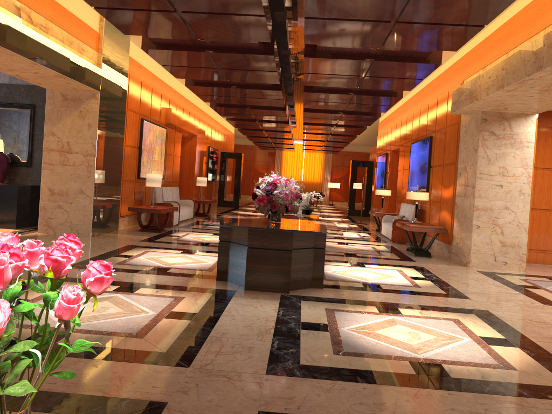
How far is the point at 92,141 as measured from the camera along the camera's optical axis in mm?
8987

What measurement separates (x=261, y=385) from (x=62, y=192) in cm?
733

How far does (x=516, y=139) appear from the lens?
27.1ft

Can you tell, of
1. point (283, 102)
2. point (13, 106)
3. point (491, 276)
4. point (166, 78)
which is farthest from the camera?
point (166, 78)

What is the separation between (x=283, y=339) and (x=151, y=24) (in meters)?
4.66

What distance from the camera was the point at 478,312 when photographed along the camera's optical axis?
5170mm

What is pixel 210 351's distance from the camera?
346cm

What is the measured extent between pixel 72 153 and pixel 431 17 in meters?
6.76

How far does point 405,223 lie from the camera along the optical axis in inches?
382

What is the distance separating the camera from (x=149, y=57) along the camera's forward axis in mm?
11888

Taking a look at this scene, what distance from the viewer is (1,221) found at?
937cm

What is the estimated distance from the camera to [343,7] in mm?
5407

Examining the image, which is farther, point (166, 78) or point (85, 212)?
point (166, 78)

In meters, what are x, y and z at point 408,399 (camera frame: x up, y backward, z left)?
(-1.28, -2.89, -0.80)

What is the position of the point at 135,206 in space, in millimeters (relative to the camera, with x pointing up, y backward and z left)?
(-437, -11419, 3370)

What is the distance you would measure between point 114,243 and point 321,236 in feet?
13.9

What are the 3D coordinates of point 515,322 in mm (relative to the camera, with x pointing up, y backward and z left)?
(-1366, -4844, -2424)

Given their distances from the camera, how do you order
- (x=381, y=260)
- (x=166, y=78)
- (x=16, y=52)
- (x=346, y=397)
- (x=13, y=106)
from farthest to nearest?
(x=166, y=78) → (x=13, y=106) → (x=381, y=260) → (x=16, y=52) → (x=346, y=397)

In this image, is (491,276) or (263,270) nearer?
(263,270)

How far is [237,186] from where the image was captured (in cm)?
2165

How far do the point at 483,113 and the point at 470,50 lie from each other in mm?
1473

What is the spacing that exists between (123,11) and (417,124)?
348 inches

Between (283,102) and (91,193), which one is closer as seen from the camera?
(91,193)
